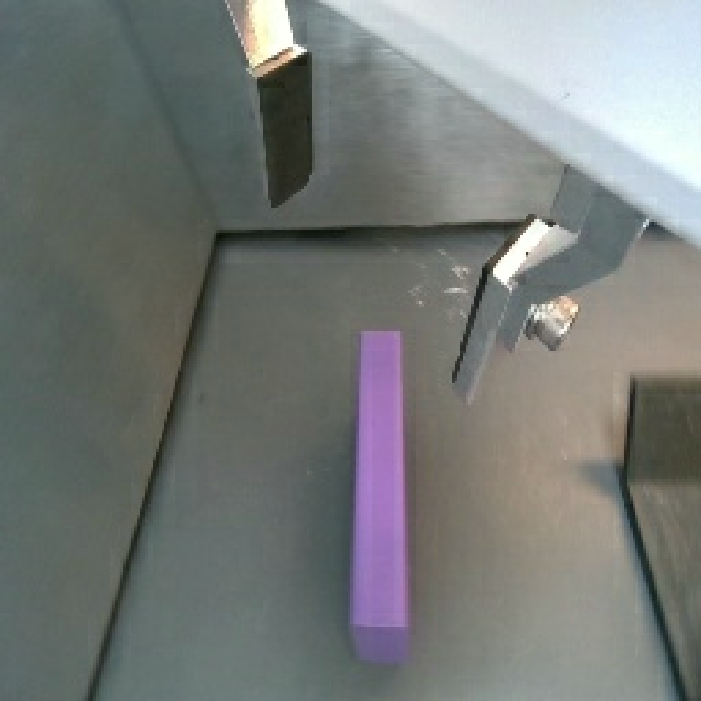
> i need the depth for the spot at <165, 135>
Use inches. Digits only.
12.3
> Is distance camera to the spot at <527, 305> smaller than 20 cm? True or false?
True.
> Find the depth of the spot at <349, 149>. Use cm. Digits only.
30.9
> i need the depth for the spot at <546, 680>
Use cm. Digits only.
18.1
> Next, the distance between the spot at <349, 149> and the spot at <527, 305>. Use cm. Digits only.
23.0
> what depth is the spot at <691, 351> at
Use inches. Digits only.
9.9
